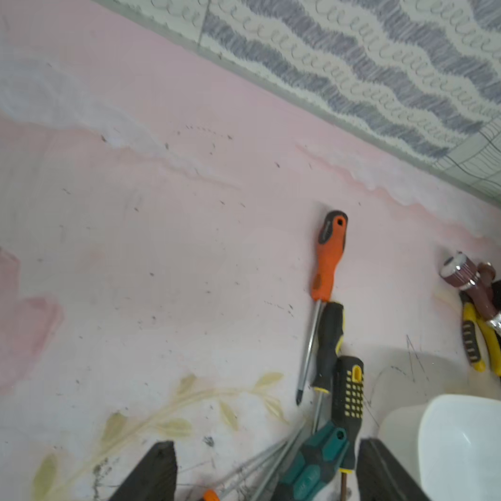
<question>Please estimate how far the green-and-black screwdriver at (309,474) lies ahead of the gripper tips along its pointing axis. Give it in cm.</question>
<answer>About 9.1 centimetres along the axis.</answer>
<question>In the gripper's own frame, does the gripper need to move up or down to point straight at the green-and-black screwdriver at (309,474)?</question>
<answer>In the gripper's frame, pointing straight at the green-and-black screwdriver at (309,474) requires the gripper to move down.</answer>
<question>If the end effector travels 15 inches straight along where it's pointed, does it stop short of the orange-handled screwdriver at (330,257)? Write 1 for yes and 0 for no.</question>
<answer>0</answer>
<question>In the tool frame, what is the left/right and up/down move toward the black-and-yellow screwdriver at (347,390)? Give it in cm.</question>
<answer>The in-plane displacement from the gripper axis to the black-and-yellow screwdriver at (347,390) amounts to 7.3 centimetres right and 12.8 centimetres down.</answer>
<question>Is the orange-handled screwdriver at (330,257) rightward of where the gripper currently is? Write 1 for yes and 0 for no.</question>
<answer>1</answer>
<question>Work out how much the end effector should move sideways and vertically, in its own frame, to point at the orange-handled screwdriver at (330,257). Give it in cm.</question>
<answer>Aligning the claw with the orange-handled screwdriver at (330,257) in gripper coordinates takes 6.8 centimetres right and 4.8 centimetres down.</answer>
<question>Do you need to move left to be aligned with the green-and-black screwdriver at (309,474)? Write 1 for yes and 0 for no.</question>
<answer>0</answer>
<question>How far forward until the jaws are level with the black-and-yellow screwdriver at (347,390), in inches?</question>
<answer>Around 6.0 inches forward.</answer>
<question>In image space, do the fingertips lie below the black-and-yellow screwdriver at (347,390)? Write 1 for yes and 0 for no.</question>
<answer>1.</answer>
